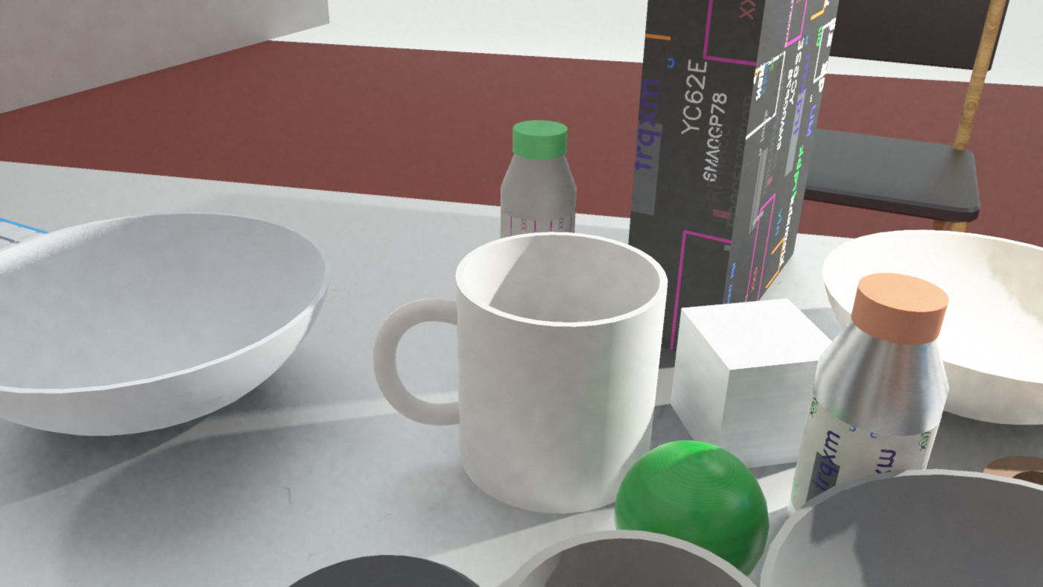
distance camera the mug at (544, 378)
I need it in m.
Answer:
about 0.330 m
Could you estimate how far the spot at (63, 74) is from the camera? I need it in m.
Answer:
about 3.848 m
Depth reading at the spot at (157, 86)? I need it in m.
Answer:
about 4.058 m
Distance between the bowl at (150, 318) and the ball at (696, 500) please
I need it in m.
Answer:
about 0.339 m
